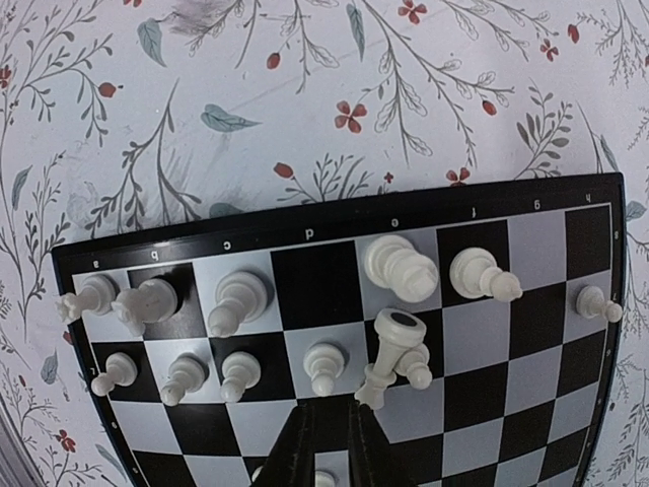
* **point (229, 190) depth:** 14.1 centimeters
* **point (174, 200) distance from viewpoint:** 14.1 centimeters
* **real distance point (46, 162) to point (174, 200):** 8.5 centimeters
